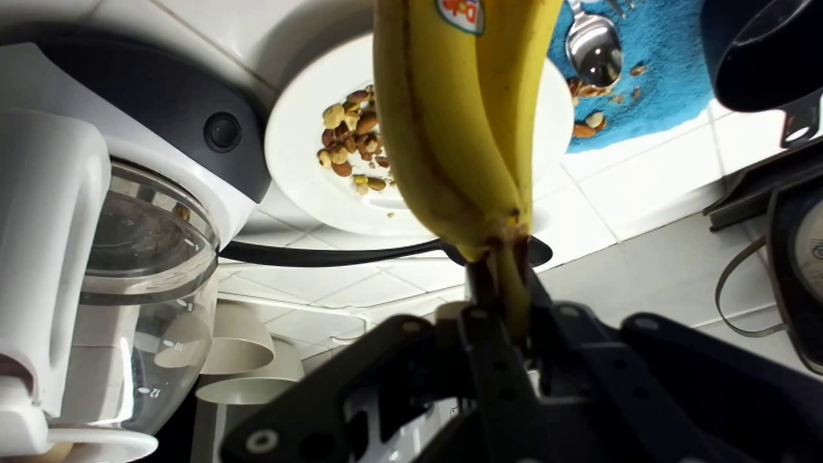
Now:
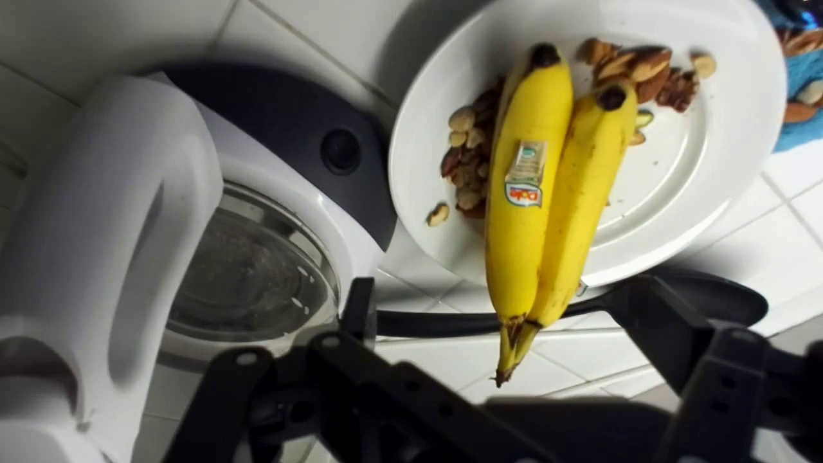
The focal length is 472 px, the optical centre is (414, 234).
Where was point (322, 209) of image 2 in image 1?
[203, 180]
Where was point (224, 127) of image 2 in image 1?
[105, 110]
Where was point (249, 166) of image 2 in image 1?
[132, 145]
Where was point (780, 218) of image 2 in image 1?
[570, 193]
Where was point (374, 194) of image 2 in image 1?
[251, 162]
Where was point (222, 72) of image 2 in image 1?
[101, 51]
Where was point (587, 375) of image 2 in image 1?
[427, 288]
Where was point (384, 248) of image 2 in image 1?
[259, 201]
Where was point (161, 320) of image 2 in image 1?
[74, 302]
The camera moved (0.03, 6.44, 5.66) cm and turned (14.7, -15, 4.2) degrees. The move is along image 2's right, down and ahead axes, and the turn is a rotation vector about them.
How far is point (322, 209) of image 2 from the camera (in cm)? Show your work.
In image 1: (203, 180)
Lens distortion: small
With the camera's turn undone = (203, 180) rotated by (-14.7, 15, -4.2) degrees = (339, 312)
Shift in y = 312 - 209 = 103 px
Pixels from centre = 312 - 234 = 78 px
Depth = (focal length * move down - pixels from centre * move ahead) / shift = (472 * 6.44 - 78 * 5.66) / 103 = (3039.68 - 441.48) / 103 = 2598.2 / 103 = 25.2 cm
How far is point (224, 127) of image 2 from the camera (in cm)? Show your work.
In image 1: (105, 110)
Lens distortion: small
With the camera's turn undone = (105, 110) rotated by (-14.7, 15, -4.2) degrees = (262, 257)
Shift in y = 257 - 127 = 130 px
Pixels from centre = 257 - 234 = 23 px
Depth = (focal length * move down - pixels from centre * move ahead) / shift = (472 * 6.44 - 23 * 5.66) / 130 = (3039.68 - 130.18) / 130 = 2909.5 / 130 = 22.4 cm
